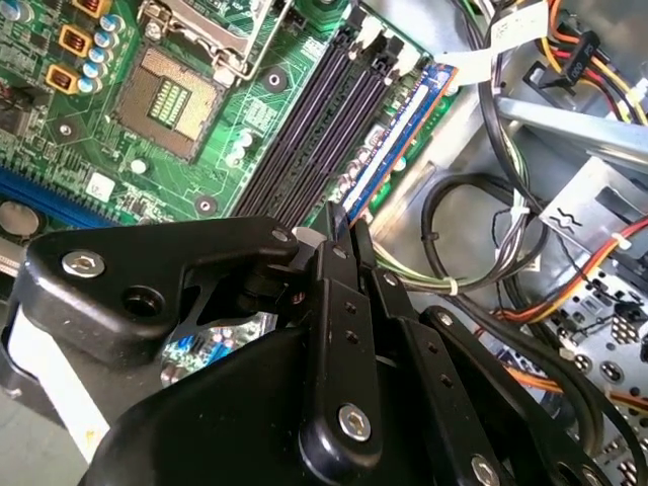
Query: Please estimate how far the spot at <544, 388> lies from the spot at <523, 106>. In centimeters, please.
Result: Approximately 14.6 centimeters.
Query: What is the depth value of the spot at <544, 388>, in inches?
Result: Approximately 8.3 inches.
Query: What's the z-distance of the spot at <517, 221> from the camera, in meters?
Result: Approximately 0.192 meters.
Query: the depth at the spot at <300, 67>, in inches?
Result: Approximately 7.5 inches.
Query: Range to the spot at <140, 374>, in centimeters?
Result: Approximately 6.7 centimeters.
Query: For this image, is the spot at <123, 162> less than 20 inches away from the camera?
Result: Yes.
